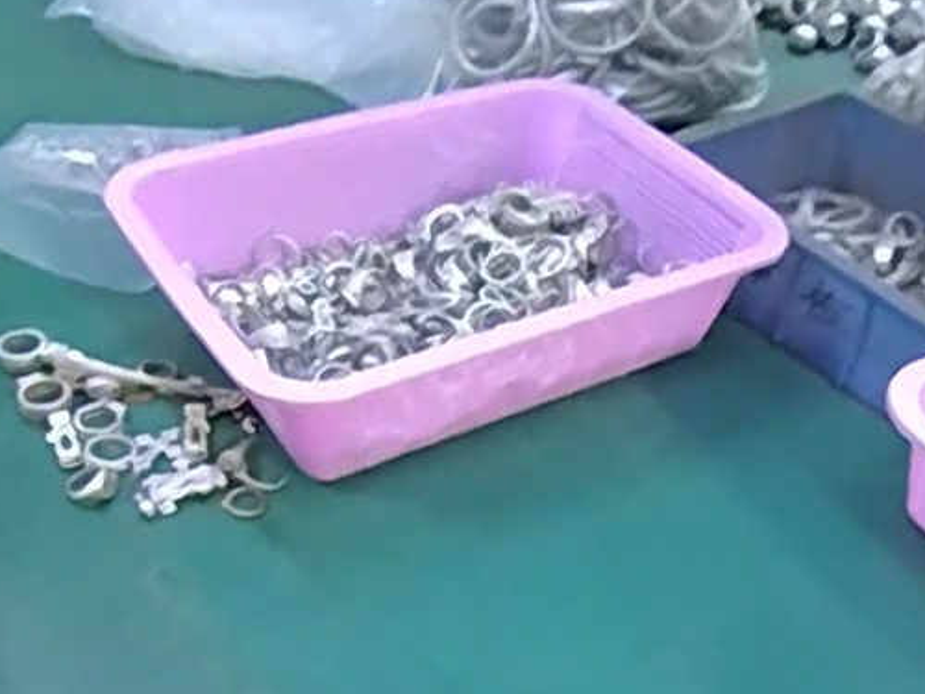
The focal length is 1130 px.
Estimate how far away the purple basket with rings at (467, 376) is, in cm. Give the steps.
Endpoints: (209, 356), (717, 170)
Physical span ≈ 29.4 cm
Span in the image = √((717 − 209)² + (356 − 170)²) = 541 px
Distance = focal length × physical span / span in the image = 1130 × 29.4 / 541 = 61.4 cm
